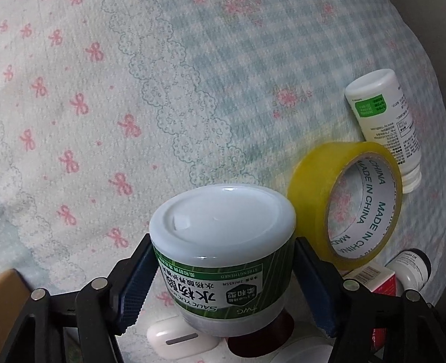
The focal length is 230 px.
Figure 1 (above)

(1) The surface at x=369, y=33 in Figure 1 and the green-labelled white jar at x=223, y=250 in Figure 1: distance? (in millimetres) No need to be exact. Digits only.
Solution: 249
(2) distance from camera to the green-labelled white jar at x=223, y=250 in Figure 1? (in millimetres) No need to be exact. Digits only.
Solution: 77
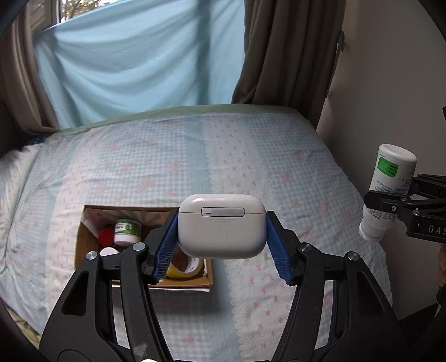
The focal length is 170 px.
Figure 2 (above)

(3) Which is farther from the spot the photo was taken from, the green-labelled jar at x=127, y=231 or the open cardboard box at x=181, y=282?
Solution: green-labelled jar
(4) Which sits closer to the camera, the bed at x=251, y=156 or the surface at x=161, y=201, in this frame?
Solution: surface at x=161, y=201
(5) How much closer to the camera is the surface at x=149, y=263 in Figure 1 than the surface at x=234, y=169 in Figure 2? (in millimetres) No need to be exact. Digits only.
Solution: 443
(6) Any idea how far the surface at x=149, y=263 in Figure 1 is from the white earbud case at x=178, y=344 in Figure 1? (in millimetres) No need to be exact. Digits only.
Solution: 98
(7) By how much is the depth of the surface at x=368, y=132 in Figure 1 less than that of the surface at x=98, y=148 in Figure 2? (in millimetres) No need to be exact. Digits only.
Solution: 425
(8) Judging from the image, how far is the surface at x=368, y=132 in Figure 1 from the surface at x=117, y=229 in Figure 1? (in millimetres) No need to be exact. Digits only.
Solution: 197
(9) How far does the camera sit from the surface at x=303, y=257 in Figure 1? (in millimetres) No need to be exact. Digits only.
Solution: 94
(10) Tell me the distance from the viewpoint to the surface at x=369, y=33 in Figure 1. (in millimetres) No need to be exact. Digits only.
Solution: 164
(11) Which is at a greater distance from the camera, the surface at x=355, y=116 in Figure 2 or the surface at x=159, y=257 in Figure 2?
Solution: surface at x=355, y=116 in Figure 2
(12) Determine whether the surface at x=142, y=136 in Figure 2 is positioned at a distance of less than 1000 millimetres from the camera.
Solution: Yep
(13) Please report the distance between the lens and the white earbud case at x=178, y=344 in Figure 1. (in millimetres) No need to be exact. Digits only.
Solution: 141
